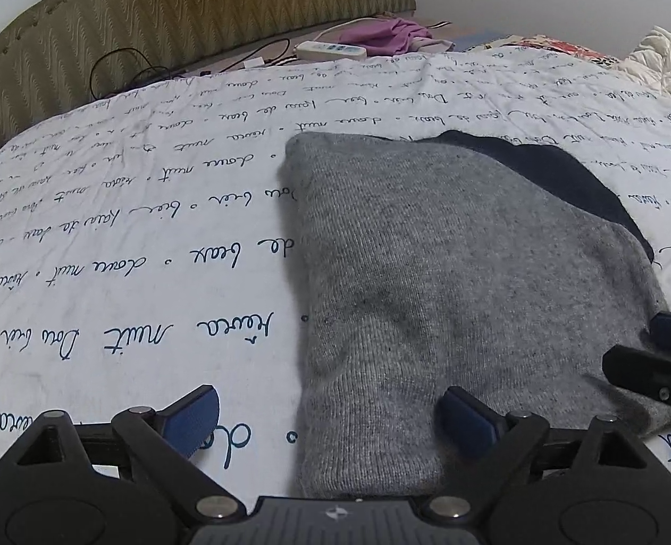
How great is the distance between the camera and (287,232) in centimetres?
26.0

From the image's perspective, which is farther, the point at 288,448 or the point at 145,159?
the point at 145,159

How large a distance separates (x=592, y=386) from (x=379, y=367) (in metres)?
0.09

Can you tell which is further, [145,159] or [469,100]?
[469,100]

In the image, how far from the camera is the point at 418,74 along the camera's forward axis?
0.54 meters

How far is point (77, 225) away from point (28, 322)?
116 mm

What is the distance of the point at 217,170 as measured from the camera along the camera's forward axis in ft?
1.11

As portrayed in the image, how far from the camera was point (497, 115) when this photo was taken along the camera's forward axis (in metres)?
0.42

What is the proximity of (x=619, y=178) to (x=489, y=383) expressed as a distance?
305 mm

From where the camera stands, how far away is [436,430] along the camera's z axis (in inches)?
4.86

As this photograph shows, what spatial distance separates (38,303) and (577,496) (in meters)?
0.31

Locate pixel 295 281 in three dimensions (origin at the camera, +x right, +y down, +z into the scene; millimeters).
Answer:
(-22, 5, 224)

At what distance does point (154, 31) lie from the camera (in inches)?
32.93

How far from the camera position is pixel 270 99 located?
48.2cm

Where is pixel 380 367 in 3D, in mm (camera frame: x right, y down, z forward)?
(16, 34, 140)

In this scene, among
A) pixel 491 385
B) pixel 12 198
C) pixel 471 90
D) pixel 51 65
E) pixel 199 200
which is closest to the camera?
pixel 491 385

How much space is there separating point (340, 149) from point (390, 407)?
6.86 inches

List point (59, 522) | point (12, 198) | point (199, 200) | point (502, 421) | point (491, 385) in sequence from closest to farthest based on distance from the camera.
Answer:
point (59, 522) → point (502, 421) → point (491, 385) → point (199, 200) → point (12, 198)

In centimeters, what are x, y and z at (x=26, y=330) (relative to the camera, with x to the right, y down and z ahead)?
(-21.0, 3.5, 20.7)

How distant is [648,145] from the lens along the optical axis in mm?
373

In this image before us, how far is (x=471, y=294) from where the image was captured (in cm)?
16.4

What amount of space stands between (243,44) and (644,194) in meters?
1.19

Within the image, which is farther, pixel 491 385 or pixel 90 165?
pixel 90 165
